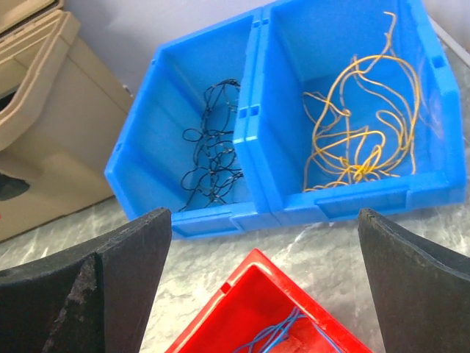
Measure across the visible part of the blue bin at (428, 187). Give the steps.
Real size ≈ 15.5 cm
Edge pixels: (246, 117), (458, 96)
Size in pixels = √((458 - 246)² + (117 - 96)²) = 213 px
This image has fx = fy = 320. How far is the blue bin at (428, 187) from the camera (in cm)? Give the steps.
Depth = focal length · real size / size in pixels = 320 · 15.5 / 213 = 23.3 cm
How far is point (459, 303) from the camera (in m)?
0.067
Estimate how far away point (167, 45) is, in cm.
40.8
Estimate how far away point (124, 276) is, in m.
0.103
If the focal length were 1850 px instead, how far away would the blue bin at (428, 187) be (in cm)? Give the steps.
Depth = focal length · real size / size in pixels = 1850 · 15.5 / 213 = 134.6 cm
